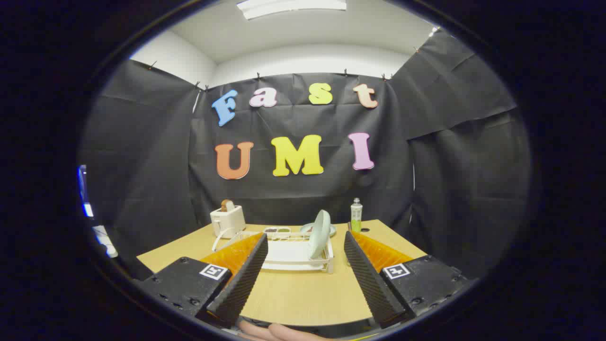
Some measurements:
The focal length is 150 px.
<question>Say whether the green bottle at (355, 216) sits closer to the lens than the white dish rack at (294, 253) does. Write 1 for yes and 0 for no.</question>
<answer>0</answer>
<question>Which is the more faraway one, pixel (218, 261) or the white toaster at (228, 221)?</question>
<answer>The white toaster at (228, 221).</answer>
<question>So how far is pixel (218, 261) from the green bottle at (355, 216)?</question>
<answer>0.743 m.</answer>
